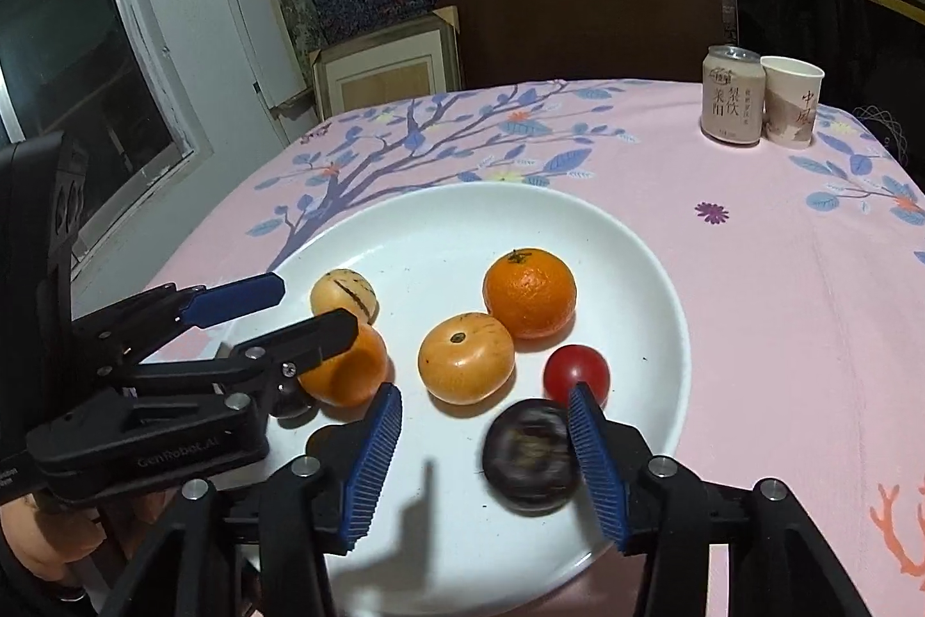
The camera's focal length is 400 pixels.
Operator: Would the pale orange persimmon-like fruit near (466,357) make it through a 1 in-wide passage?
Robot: no
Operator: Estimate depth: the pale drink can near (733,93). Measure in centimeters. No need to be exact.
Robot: Roughly 27 cm from the viewpoint.
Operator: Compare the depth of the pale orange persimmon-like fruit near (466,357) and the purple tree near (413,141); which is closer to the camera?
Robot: The pale orange persimmon-like fruit, by the look of it.
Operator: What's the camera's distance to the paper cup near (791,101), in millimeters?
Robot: I'd estimate 257 mm.
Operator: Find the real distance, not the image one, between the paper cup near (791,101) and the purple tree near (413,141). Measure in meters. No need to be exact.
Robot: I'd say 0.42 m.
